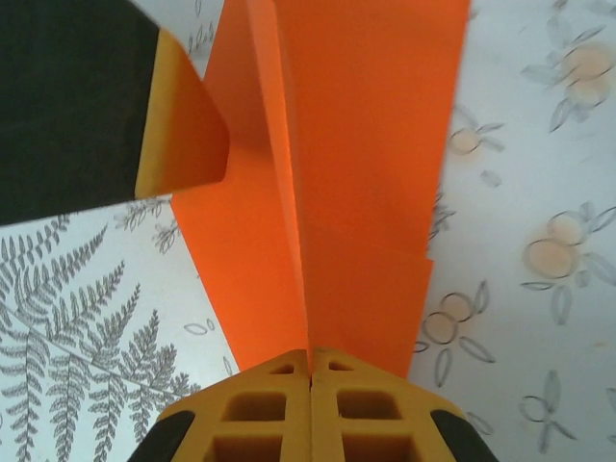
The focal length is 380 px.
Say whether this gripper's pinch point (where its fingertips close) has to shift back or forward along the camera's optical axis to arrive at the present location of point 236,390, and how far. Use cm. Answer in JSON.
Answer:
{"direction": "back", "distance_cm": 2.2}

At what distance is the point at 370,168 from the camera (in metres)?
0.125

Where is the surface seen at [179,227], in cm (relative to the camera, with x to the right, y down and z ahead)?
(-5.0, -0.1, 14.6)

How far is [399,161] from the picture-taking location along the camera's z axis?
124mm

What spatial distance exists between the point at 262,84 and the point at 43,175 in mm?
96

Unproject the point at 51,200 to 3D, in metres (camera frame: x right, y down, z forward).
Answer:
(-0.046, -0.005, 0.067)

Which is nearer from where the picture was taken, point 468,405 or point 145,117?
point 145,117

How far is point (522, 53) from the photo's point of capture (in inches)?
4.73

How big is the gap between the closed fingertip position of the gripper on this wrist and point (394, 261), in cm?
4.4

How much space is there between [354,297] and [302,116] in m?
0.065

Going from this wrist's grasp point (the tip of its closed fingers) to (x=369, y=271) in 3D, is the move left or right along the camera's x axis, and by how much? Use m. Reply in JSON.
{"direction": "right", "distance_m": 0.018}

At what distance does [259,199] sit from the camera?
0.452 ft

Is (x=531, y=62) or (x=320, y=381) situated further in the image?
(x=531, y=62)

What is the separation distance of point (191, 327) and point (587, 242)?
0.425 ft

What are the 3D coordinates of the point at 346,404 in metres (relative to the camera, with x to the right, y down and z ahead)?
(0.007, 0.034, 0.073)

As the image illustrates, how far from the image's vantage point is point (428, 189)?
12.1cm

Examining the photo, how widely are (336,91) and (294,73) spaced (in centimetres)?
1.9

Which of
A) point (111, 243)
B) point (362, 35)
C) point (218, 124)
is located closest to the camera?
point (218, 124)

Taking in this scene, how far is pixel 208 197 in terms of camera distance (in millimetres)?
144

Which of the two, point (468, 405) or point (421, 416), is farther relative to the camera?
point (468, 405)

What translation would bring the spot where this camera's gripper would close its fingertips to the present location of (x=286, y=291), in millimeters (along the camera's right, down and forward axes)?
(-8, -14, 35)

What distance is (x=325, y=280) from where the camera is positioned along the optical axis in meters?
0.122

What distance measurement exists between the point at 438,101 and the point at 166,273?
0.115m

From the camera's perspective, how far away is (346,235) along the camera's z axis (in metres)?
0.124

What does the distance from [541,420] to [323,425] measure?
7.6cm

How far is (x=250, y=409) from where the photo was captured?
0.242 ft

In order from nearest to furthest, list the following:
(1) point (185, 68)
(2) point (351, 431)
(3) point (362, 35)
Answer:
(2) point (351, 431), (1) point (185, 68), (3) point (362, 35)
